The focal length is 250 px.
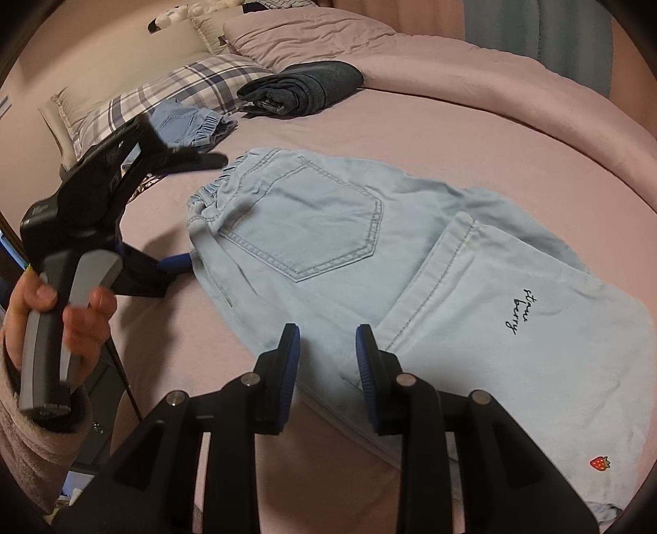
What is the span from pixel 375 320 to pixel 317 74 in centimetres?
48.6

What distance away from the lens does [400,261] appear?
0.169 meters

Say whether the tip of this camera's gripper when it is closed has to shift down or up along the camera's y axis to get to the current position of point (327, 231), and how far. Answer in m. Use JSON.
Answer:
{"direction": "up", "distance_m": 0.064}

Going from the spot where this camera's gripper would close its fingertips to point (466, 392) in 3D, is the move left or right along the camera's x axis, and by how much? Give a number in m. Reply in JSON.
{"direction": "right", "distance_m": 0.073}

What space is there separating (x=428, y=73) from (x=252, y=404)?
59.8 cm

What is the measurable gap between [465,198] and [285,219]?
146 millimetres

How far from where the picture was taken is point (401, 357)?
0.427ft

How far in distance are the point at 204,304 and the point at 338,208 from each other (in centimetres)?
13.3

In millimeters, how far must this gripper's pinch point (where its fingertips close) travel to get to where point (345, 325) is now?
22

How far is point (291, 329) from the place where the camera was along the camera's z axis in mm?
116

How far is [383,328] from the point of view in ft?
0.459

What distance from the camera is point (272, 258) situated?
183 mm

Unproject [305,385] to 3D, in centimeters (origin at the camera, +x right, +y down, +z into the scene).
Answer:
(-1.4, 6.6, 13.3)

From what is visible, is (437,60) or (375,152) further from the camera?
(437,60)

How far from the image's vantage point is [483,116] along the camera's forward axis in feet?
1.154

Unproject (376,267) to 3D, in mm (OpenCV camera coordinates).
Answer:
(31, 0, 170)

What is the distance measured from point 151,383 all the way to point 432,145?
1.318 feet

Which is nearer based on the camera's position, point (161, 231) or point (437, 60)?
point (161, 231)

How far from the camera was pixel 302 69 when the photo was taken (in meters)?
0.423

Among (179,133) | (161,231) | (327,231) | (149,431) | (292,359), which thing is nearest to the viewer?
(149,431)

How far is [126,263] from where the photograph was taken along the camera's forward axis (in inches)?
6.13

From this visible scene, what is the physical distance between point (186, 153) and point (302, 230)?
4.07 inches

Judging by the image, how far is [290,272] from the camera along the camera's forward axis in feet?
0.577

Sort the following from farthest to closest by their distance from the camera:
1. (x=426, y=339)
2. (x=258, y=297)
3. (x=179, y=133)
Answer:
(x=179, y=133), (x=258, y=297), (x=426, y=339)

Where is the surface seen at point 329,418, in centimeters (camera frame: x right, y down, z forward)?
(-0.1, 8.4, 12.5)

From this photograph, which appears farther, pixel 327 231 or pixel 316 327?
pixel 327 231

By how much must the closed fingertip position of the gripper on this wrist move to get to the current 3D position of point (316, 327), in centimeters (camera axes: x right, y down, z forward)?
(-0.9, -0.1, 2.0)
